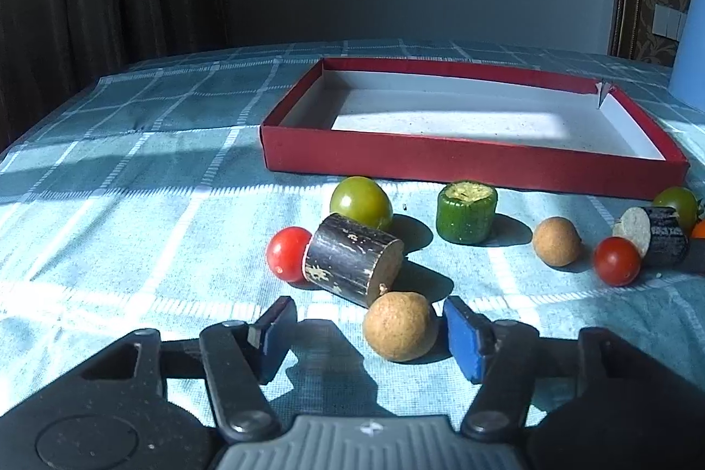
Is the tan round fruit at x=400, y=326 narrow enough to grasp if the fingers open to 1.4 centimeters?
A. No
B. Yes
A

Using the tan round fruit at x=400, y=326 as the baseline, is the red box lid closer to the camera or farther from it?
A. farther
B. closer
A

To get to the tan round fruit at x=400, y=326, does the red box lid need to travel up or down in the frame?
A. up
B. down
B

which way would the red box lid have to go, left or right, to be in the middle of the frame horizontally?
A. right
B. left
B

